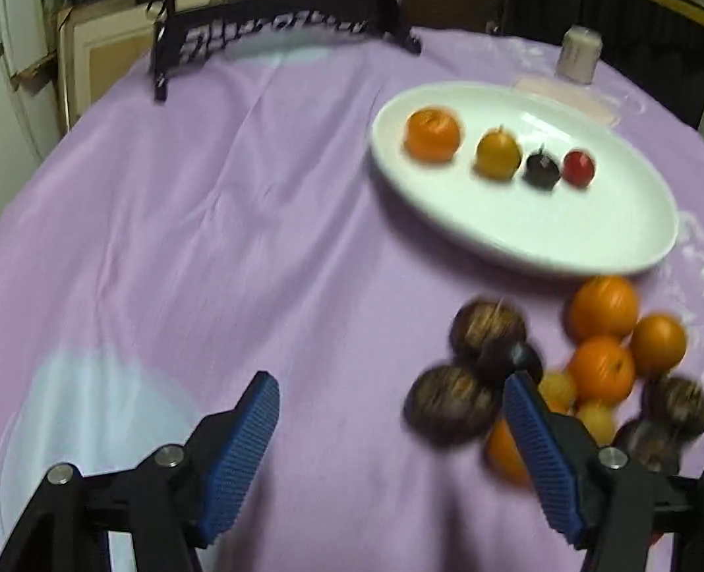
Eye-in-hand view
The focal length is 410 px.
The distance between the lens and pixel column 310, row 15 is 49.2 centimetres.
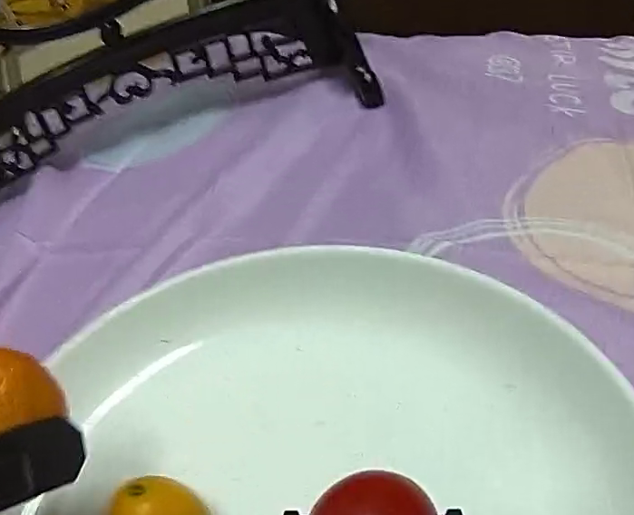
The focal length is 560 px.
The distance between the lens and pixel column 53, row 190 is 44.3 centimetres.
